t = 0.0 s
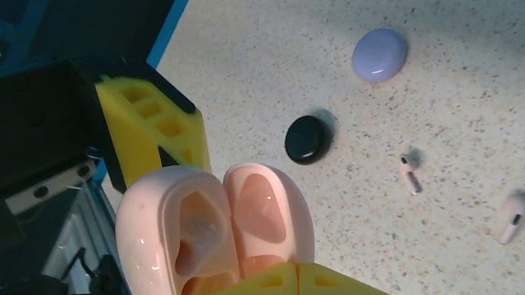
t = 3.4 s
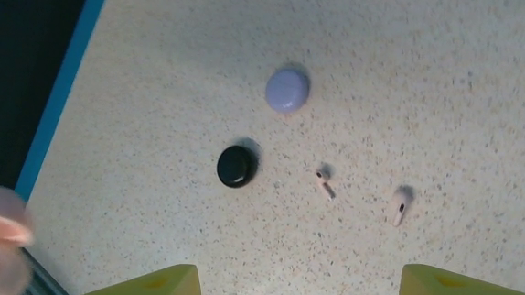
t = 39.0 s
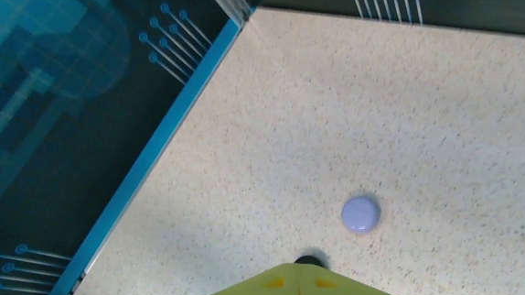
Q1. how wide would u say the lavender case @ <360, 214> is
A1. 51 mm.

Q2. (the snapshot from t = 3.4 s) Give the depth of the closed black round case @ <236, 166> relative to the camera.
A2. 400 mm.

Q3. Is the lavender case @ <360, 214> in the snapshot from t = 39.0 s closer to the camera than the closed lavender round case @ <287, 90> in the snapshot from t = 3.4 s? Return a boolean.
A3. False

